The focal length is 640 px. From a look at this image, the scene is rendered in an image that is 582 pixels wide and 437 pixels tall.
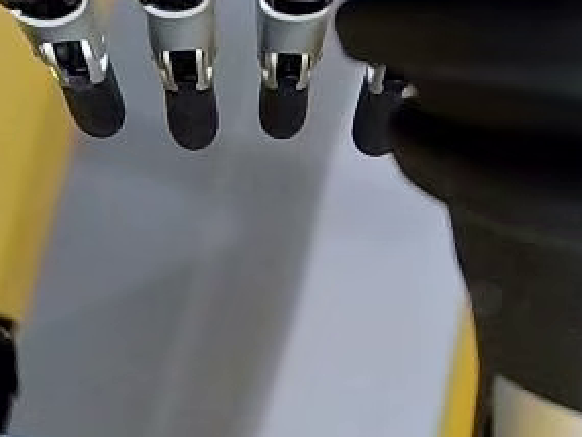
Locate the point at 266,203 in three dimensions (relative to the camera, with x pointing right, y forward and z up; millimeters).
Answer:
(-24, 603, 14)

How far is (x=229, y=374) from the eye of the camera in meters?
0.580

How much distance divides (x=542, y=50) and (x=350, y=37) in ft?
0.069

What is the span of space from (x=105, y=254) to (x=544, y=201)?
1.820 feet

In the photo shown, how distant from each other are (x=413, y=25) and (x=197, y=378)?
1.816 ft

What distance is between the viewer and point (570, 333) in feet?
0.176

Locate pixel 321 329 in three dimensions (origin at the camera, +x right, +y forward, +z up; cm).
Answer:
(2.8, 59.8, -10.5)

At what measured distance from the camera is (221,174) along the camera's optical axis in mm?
598

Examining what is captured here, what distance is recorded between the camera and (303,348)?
594 mm

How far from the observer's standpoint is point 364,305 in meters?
0.607

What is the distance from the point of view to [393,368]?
1.983ft

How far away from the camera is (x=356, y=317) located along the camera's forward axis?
604 millimetres

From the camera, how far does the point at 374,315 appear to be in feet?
1.992

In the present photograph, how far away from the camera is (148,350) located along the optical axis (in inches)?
22.46

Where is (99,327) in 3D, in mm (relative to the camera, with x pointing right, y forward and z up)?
(-176, 563, -100)

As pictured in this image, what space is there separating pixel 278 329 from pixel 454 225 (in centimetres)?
54.0
